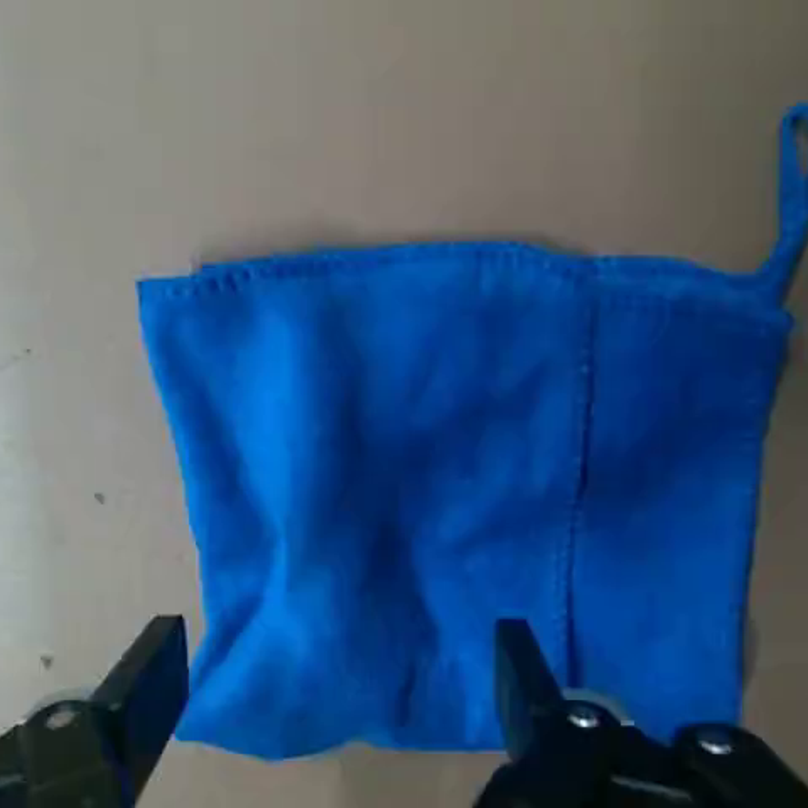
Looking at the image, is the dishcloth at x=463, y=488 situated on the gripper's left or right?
right
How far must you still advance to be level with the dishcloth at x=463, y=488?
0.033 meters
